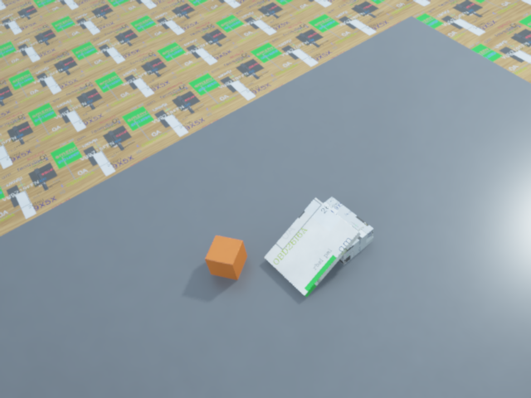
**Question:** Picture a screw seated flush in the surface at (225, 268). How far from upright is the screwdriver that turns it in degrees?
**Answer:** 90

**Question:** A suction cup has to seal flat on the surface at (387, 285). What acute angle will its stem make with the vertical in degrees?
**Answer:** 0

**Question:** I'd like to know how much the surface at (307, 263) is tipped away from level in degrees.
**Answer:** 23

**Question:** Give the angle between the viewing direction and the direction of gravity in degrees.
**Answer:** 40

